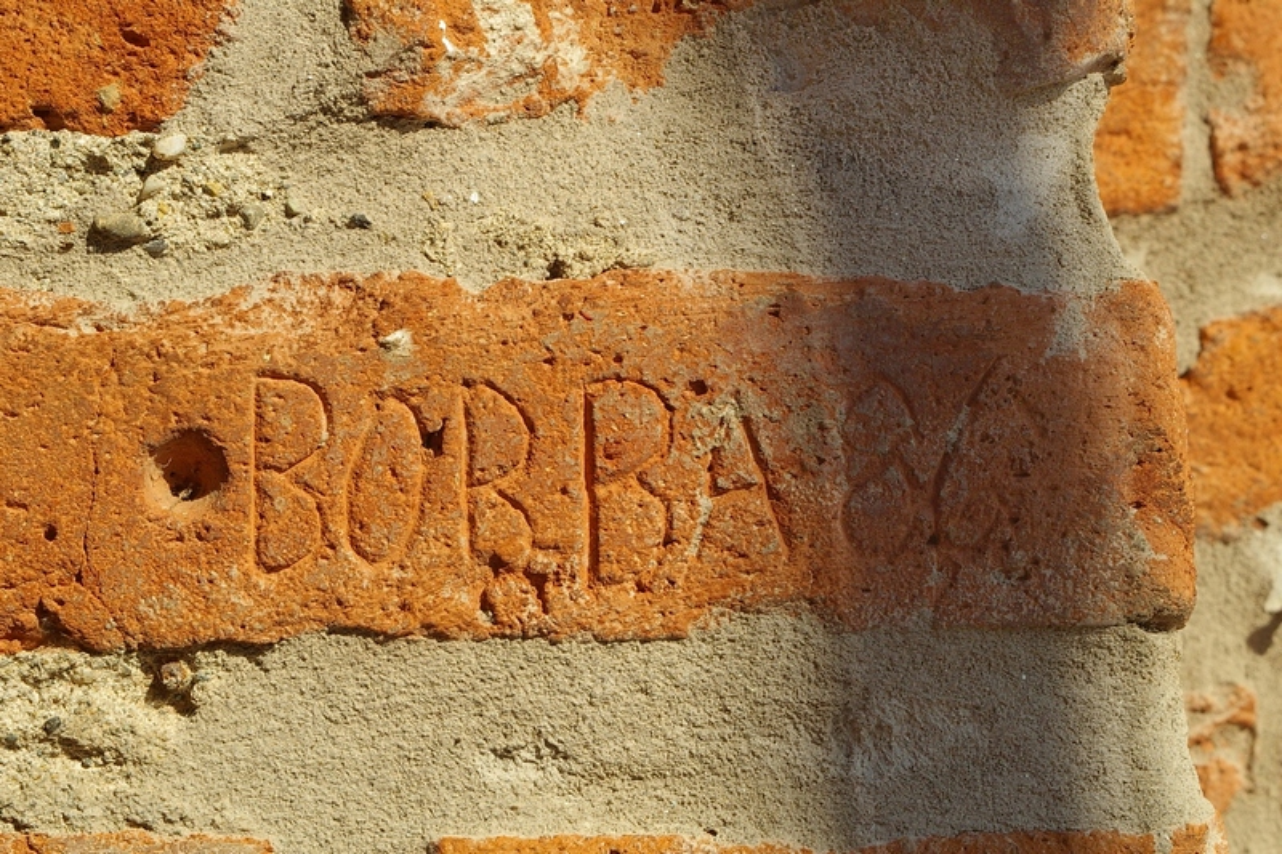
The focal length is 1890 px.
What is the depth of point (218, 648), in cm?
33.4
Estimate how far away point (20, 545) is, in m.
0.333
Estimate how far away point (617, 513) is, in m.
0.335
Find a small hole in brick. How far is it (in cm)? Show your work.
Pixel: (186, 470)
Opposite edges: (149, 492), (221, 449)
Size in the image = √((221 - 149)² + (492 - 449)²) = 84 px
Physical size ≈ 1.5 cm
Depth = focal length · physical size / size in the image = 1890 · 1.5 / 84 = 33.8 cm
